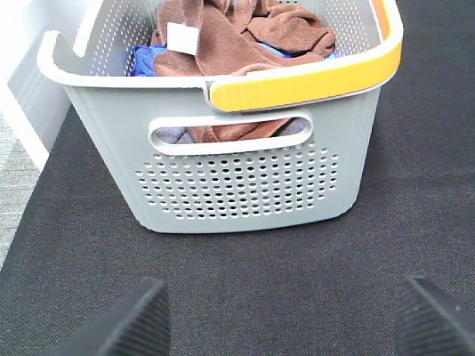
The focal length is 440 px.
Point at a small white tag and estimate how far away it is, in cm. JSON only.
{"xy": [183, 37], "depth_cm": 44.8}
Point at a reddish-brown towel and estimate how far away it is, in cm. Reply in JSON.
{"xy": [243, 40], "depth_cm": 50.1}
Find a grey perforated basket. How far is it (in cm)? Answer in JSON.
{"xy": [248, 178], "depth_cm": 37.2}
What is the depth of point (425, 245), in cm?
42.5
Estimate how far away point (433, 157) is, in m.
0.502
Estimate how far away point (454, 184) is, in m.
0.474
